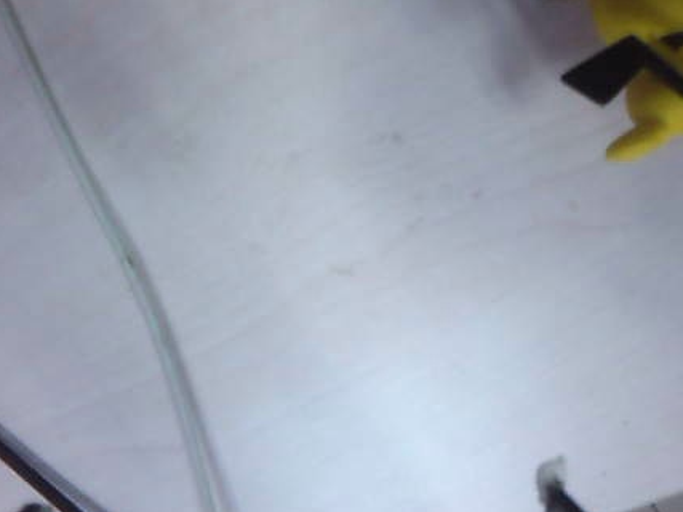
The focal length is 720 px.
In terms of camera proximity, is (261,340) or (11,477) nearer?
(261,340)

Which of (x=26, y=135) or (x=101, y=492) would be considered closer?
(x=26, y=135)

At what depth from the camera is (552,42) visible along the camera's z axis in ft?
0.566

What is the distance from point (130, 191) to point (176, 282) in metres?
0.031

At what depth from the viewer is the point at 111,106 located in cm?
20.1

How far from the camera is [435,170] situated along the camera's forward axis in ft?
0.627

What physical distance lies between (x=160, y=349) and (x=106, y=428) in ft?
0.129

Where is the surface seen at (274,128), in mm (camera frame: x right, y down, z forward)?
(-18, -34, 195)

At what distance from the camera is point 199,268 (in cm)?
21.7

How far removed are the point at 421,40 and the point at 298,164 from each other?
1.84 inches

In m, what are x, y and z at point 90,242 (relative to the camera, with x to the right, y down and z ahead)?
(-0.075, -0.004, 0.220)

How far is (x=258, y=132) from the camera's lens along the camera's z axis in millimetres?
196

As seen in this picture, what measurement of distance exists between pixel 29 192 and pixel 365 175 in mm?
101

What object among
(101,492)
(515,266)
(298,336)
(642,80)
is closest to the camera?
(642,80)

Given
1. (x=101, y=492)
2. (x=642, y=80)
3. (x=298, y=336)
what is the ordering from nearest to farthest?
(x=642, y=80) < (x=298, y=336) < (x=101, y=492)

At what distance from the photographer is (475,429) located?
0.729 feet

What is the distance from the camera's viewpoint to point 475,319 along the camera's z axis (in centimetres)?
20.7

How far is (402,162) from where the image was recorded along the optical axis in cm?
19.2

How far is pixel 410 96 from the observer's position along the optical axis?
0.184 m

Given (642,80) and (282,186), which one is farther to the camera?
(282,186)

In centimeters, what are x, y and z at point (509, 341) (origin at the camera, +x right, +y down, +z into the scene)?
(4.8, 2.5, 20.8)

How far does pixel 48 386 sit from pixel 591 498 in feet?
0.582

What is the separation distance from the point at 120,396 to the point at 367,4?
0.148 meters
